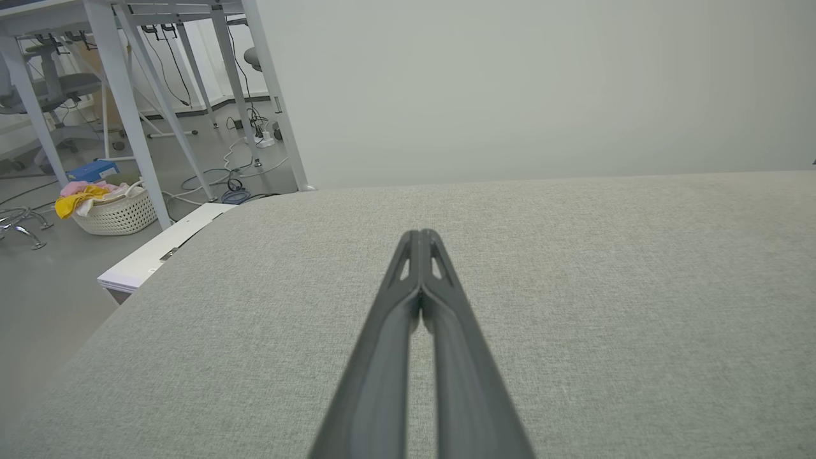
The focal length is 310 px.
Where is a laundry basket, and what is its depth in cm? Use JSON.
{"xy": [120, 217], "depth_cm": 110.1}
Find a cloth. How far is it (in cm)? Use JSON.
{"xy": [639, 276], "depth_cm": 27.1}
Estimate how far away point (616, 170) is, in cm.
66.4
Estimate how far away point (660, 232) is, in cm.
31.7
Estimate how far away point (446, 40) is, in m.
0.564
